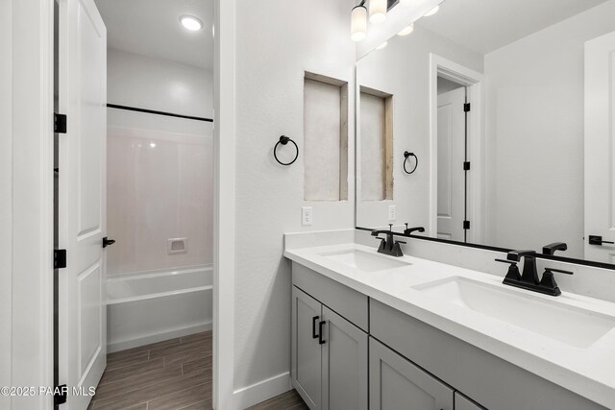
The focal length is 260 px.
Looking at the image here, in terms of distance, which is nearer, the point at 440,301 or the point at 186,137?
the point at 440,301

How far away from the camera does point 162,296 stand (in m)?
2.26

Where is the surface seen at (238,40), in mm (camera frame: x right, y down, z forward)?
(-370, -884, 1423)

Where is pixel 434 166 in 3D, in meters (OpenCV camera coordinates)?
(0.66, -0.20, 1.38)

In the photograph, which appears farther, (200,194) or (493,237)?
(200,194)

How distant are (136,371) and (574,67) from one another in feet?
9.03

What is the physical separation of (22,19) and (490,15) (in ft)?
6.19

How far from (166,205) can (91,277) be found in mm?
1294

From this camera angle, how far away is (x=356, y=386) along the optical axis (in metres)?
1.02

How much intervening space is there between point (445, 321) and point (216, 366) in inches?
48.5

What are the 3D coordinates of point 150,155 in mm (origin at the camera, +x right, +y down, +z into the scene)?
(-1563, -497, 2631)

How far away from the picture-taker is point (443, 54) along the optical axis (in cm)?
130

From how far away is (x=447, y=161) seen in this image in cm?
131

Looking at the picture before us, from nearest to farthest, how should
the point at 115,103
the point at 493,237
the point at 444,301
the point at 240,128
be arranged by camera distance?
the point at 444,301, the point at 493,237, the point at 240,128, the point at 115,103

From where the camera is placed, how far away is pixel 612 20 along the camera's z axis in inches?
32.3

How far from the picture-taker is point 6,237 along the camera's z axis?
40.7 inches

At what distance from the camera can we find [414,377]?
0.79 meters

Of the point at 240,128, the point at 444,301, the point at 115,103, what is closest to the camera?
the point at 444,301

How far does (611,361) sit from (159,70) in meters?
3.42

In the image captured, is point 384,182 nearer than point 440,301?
No

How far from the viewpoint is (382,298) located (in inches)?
34.4

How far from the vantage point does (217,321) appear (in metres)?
1.40

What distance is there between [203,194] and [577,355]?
2925 mm
